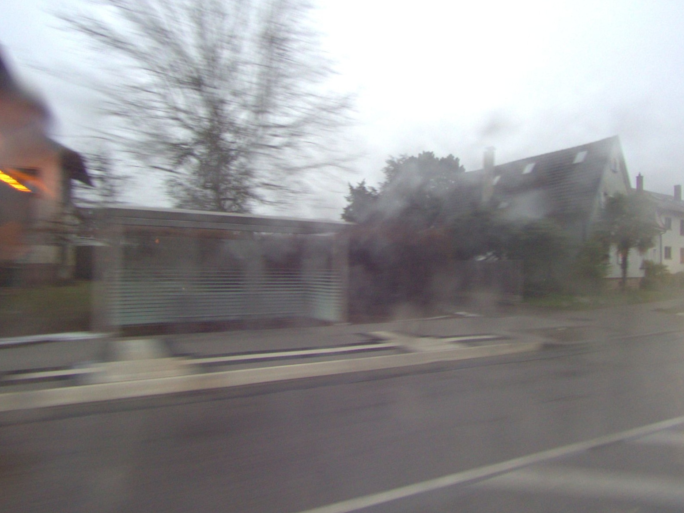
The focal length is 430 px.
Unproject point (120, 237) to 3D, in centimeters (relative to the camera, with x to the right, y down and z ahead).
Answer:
(-449, -36, 880)

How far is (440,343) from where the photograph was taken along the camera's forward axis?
834cm

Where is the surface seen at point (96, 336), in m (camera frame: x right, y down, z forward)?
(-5.02, 1.57, 8.86)

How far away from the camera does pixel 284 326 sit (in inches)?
412

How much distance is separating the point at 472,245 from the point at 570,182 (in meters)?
10.4

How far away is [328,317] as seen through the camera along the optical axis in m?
9.85

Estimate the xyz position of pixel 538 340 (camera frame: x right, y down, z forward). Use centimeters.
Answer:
(414, 170, 918)

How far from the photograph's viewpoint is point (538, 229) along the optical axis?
18.0 m

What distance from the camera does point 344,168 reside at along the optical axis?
12563 millimetres

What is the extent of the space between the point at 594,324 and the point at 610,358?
519cm

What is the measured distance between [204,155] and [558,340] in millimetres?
9785

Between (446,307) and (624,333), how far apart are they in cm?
566

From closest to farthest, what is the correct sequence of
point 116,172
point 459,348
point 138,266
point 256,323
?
1. point 459,348
2. point 138,266
3. point 256,323
4. point 116,172

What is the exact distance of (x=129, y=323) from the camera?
9703 mm

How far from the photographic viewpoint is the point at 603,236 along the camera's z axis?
23693mm

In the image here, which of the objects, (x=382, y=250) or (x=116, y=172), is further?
(x=116, y=172)

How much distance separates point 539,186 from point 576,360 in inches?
720

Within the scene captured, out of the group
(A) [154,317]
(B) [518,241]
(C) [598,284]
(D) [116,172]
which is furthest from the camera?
(C) [598,284]

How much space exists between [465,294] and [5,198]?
1833 cm

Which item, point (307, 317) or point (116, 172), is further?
point (116, 172)

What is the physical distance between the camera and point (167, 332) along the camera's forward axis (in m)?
9.19

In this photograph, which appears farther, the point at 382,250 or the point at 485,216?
the point at 485,216

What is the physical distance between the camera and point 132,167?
1279cm
